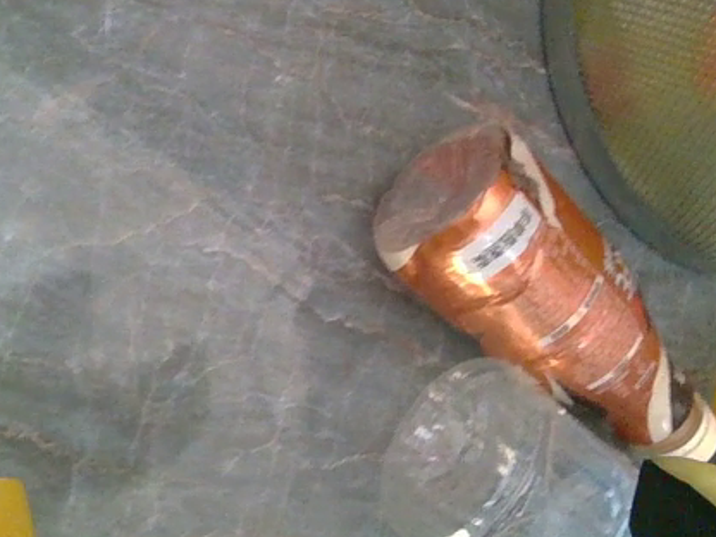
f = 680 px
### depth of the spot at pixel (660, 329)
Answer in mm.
Approx. 309 mm.

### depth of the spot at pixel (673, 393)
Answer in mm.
Approx. 254 mm.

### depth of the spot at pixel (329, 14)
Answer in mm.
Approx. 249 mm.

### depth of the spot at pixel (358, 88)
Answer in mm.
Approx. 252 mm.

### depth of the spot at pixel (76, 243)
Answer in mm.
Approx. 207 mm.

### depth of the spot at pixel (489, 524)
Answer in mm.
Approx. 196 mm.

